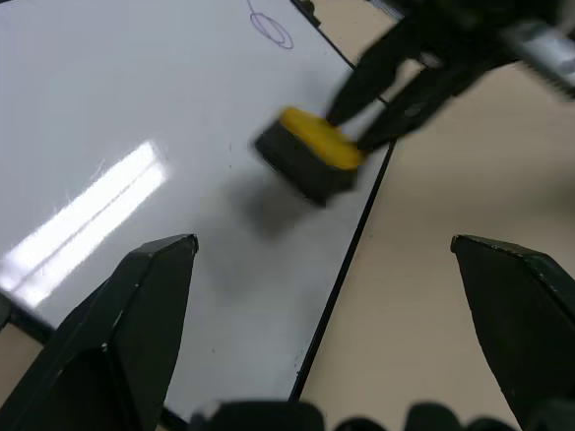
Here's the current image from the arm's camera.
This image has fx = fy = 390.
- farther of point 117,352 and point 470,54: point 470,54
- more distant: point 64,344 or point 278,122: point 278,122
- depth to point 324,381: 7 in
